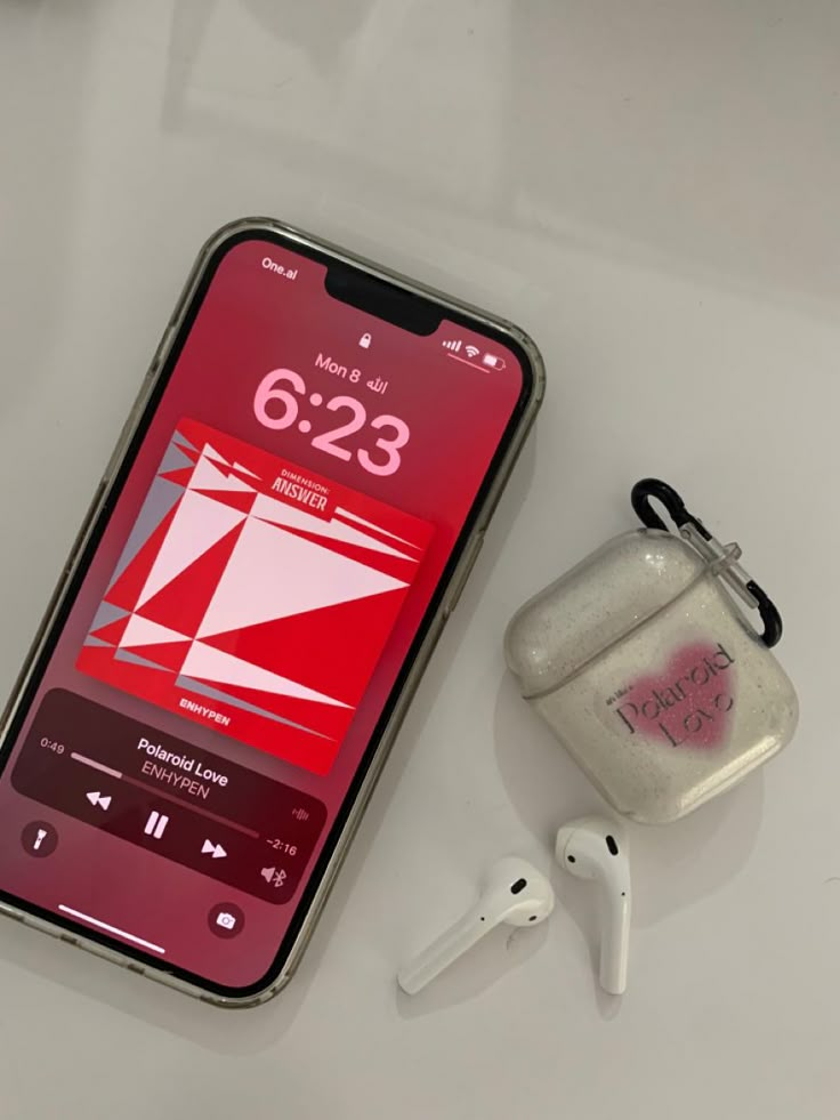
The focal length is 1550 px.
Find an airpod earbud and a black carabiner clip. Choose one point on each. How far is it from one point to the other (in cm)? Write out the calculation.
Airpod earbud: pixel (613, 887), depth ≈ 35.5 cm
Black carabiner clip: pixel (712, 549), depth ≈ 34.5 cm
Offset in the image plane ≈ 8.0 cm
Depth offset = 35.5 - 34.5 = 1.0 cm
Distance = √(offset in the image plane² + depth offset²) = √(8.0² + 1.0²) = 8.1 cm
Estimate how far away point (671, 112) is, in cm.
35.2
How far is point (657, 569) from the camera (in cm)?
33.9
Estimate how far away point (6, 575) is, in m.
0.36
